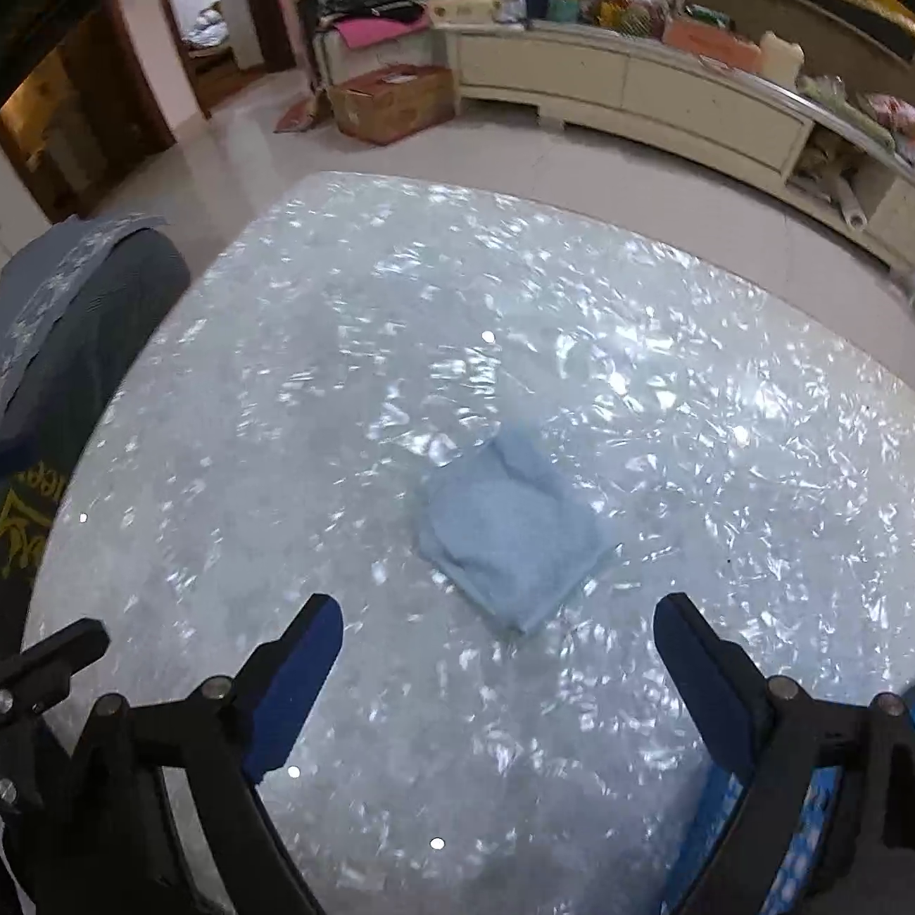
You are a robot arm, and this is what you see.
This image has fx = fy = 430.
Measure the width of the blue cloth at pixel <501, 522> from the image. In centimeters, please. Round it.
9 centimeters
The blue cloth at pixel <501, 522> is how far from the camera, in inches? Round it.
8 inches
